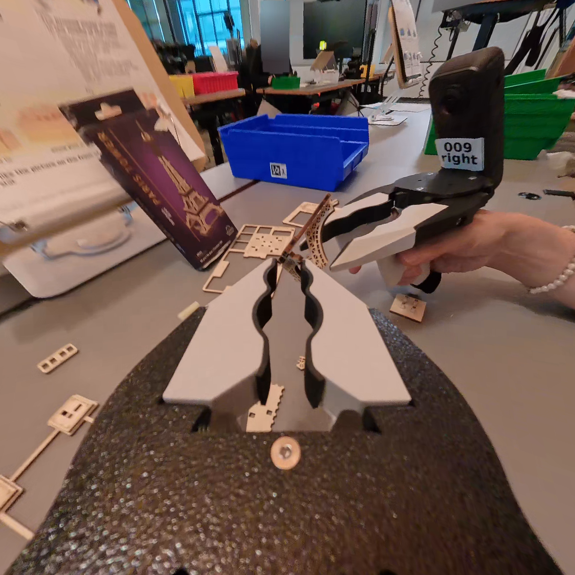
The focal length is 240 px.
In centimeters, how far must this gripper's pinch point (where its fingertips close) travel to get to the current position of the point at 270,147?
44.5

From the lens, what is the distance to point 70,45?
26.4 centimetres

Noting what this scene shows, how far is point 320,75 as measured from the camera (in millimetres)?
3243

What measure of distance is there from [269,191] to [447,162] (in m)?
0.368

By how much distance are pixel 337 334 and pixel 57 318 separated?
344 mm

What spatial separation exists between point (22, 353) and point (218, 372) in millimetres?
306

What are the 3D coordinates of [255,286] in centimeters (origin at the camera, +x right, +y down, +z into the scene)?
(-1.4, 0.0, 11.0)

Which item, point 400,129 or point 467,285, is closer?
point 467,285

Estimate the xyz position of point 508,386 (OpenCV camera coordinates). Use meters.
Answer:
(0.185, 0.083, 0.201)

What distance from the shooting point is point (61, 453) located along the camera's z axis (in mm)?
178

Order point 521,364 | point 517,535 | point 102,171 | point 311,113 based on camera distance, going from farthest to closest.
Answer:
point 311,113
point 102,171
point 521,364
point 517,535

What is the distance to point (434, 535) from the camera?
0.040 meters

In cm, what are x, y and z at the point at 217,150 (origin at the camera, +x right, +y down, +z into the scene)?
(-66.3, -130.5, 229.7)

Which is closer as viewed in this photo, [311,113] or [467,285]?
[467,285]

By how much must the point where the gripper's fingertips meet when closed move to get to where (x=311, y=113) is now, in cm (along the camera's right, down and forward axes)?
(35.2, -249.0, 332.3)

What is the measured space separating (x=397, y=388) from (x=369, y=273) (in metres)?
0.263

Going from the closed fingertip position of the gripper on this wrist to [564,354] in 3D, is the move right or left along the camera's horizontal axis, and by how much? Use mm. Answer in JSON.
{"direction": "right", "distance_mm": 253}

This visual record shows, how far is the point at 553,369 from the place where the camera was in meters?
0.210

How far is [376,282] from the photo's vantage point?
301mm

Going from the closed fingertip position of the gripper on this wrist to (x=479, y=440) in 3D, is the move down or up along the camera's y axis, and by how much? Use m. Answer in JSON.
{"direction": "down", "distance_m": 0.050}

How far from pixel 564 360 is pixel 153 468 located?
0.323 metres

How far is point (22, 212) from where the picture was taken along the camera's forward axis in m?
0.222

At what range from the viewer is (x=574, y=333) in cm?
23.6

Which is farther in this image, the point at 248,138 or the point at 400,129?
the point at 400,129

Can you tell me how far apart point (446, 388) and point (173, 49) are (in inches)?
106.72

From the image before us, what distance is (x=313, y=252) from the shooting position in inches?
6.64

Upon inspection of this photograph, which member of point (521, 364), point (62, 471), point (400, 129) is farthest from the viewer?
point (400, 129)
